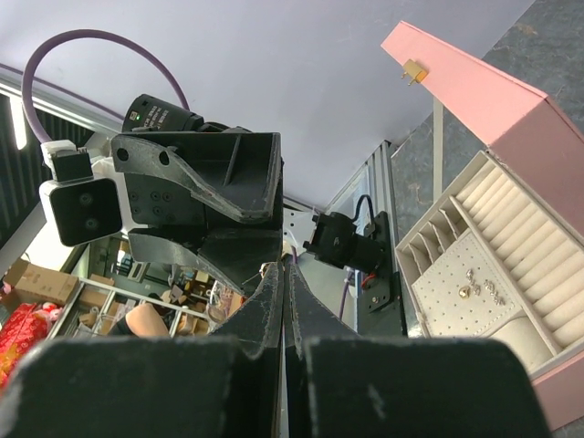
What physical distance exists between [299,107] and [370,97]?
0.508 ft

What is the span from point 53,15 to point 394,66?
68.2cm

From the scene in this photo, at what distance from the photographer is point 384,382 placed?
0.105 ft

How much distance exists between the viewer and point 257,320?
3.40 inches

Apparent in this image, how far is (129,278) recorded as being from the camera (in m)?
3.936

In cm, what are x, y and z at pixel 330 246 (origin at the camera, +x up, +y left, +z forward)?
(-4.5, -6.8, 60.0)

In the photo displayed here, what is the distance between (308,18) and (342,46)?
0.082 m

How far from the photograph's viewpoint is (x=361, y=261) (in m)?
0.635

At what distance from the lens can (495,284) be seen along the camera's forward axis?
0.326 metres

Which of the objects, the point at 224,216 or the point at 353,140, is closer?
the point at 224,216

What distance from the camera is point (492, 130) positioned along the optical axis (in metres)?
0.153

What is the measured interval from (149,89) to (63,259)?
11.740ft

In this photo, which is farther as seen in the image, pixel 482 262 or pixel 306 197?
pixel 306 197

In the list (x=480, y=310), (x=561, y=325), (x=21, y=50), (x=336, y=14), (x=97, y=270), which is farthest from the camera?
(x=97, y=270)

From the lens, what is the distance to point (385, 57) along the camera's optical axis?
2.240ft

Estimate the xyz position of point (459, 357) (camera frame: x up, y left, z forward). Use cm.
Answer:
(-1.3, -1.6, 3.3)

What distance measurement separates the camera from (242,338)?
74 millimetres

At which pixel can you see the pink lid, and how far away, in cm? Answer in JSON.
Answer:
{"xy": [474, 82], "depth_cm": 18.1}
